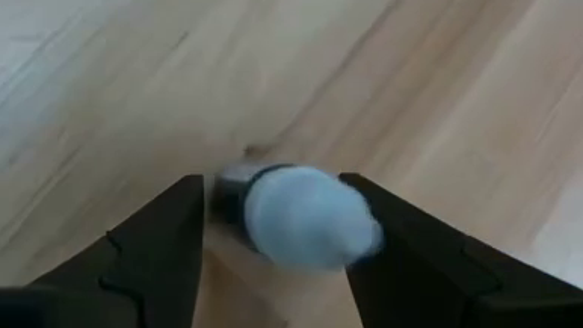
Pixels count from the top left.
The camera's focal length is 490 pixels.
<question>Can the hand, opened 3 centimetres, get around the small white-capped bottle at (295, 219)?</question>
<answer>Yes.</answer>
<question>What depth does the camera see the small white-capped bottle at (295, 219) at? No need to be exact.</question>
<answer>That's 9 centimetres.</answer>
